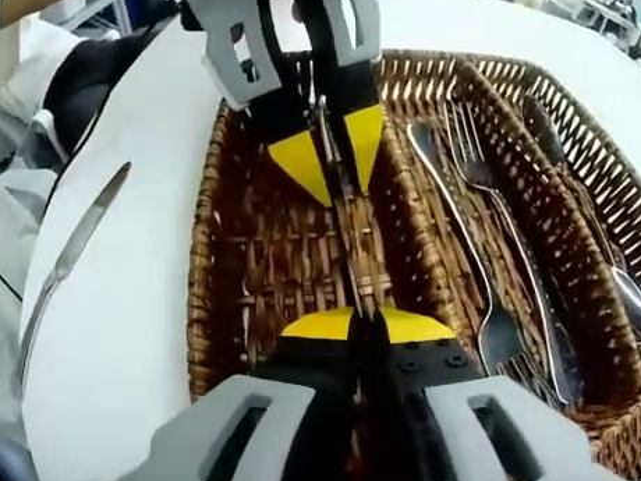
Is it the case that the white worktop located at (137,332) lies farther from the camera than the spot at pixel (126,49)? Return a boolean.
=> false
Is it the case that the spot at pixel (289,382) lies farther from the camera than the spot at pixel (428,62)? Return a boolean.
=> false
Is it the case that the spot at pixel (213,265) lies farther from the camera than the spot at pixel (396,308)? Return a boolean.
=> false
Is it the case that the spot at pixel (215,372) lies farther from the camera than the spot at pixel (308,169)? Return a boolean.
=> false
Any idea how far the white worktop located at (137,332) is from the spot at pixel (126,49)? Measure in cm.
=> approx. 97.8 centimetres
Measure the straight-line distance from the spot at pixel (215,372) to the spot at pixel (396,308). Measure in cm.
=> approx. 8.4 centimetres
